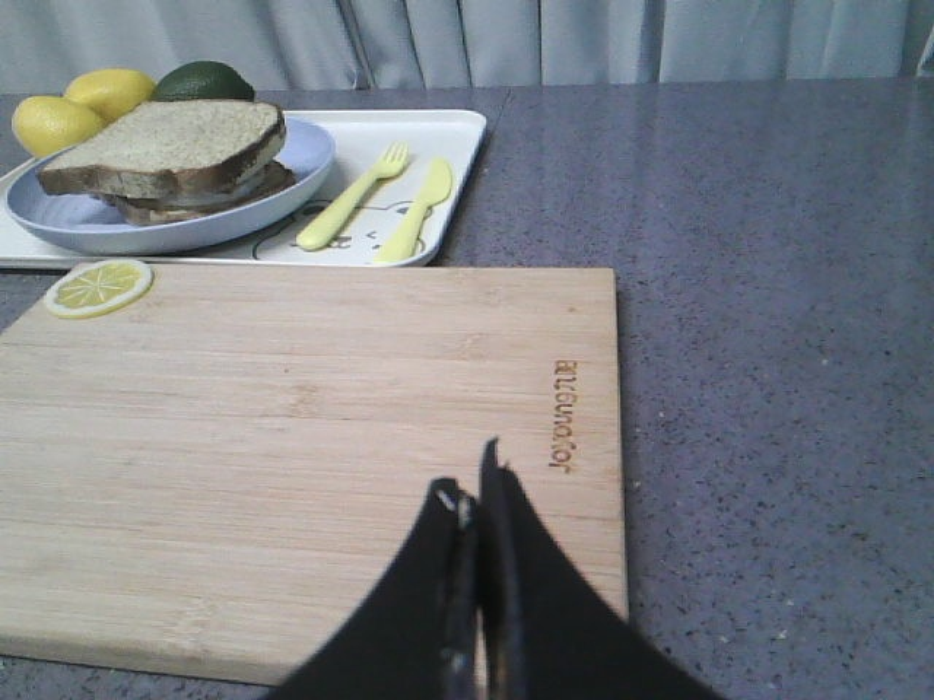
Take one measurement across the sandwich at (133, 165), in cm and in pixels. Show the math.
Actual span ≈ 16.1 cm
Edges: (40, 181), (284, 141)
Span in pixels = √((284 - 40)² + (181 - 141)²) = 247 px
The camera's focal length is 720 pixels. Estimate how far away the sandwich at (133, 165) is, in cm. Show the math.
Distance = focal length × actual span / span in pixels = 720 × 16.1 / 247 = 46.9 cm
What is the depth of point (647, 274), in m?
0.42
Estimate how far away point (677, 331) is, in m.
0.38
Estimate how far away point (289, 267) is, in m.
0.43
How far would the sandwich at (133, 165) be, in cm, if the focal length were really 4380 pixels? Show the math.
Distance = focal length × actual span / span in pixels = 4380 × 16.1 / 247 = 285.5 cm
